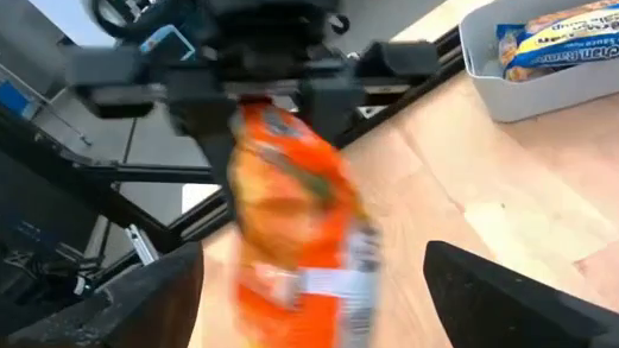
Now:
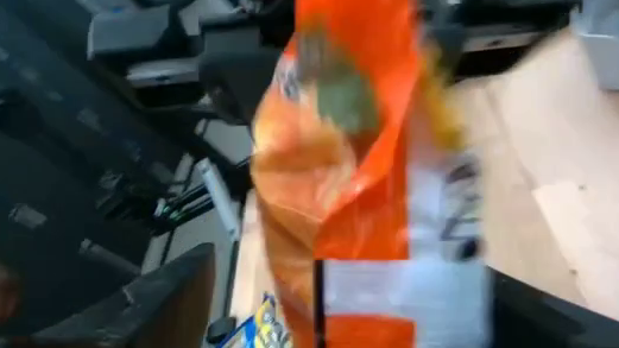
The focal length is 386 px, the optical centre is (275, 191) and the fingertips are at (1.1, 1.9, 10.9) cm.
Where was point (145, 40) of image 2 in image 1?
[118, 76]
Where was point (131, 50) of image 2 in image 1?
[104, 83]
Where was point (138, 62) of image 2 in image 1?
[103, 87]
